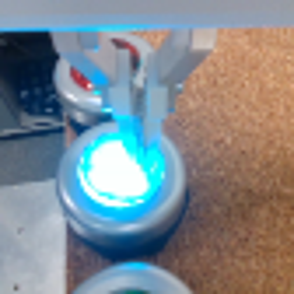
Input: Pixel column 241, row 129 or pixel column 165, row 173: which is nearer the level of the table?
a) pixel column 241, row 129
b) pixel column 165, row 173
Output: a
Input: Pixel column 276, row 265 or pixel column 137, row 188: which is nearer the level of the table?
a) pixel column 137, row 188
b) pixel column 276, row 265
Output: b
